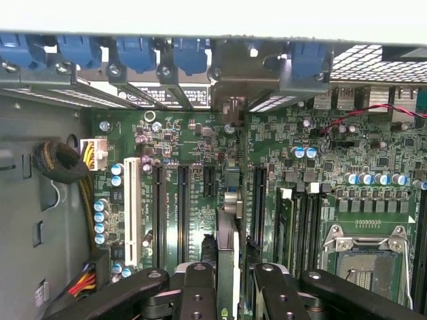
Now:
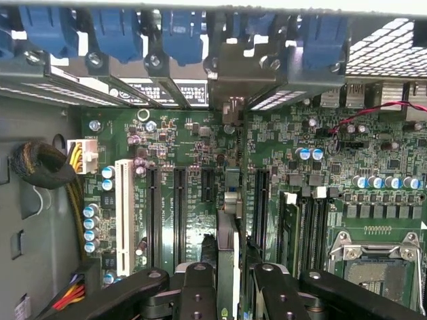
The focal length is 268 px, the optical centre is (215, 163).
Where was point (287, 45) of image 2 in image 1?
[279, 58]
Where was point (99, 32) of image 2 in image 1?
[121, 47]
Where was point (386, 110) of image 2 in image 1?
[374, 112]
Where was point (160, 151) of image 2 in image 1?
[165, 150]
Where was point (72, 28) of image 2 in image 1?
[96, 44]
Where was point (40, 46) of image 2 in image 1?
[69, 59]
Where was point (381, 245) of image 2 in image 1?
[371, 238]
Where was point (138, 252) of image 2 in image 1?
[144, 244]
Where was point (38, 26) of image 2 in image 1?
[69, 44]
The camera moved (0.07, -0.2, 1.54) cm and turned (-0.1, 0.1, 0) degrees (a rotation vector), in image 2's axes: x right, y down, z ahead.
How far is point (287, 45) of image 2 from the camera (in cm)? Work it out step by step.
Same point in image 1: (279, 58)
Lens distortion: small
With the camera's turn undone = (279, 58) rotated by (0.1, -0.1, 0) degrees = (279, 58)
Shift in y = 58 - 45 = 13 px
Pixels from centre = 58 - 163 = -105 px
Depth = (focal length * move down - pixels from centre * move ahead) / shift = (268 * (-0.2) - (-105) * 1.54) / 13 = (-53.6 - (-161.7)) / 13 = 108.1 / 13 = 8.3 cm
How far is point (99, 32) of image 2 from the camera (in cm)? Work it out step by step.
Same point in image 1: (121, 47)
Lens distortion: small
With the camera's turn undone = (121, 47) rotated by (0.1, -0.1, 0) degrees = (120, 46)
Shift in x = 120 - 99 = 21 px
Pixels from centre = 120 - 215 = -95 px
Depth = (focal length * move right - pixels from centre * move ahead) / shift = (268 * 0.07 - (-95) * 1.54) / 21 = (18.76 - (-146.3)) / 21 = 165.06 / 21 = 7.9 cm
